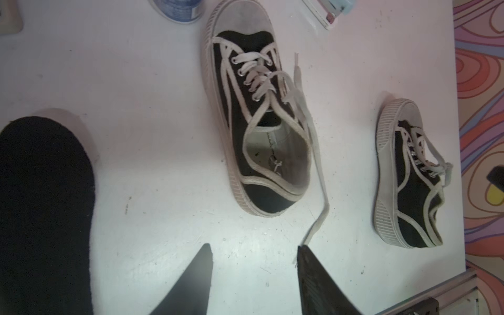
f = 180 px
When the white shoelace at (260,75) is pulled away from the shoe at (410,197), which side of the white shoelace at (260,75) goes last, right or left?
Right.
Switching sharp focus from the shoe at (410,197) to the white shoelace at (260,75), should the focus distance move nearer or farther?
Nearer.
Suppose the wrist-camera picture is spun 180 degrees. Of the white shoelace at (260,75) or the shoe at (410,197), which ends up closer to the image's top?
The shoe.
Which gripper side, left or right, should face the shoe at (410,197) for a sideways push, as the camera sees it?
Right.
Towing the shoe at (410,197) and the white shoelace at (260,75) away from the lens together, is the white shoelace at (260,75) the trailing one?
Yes.
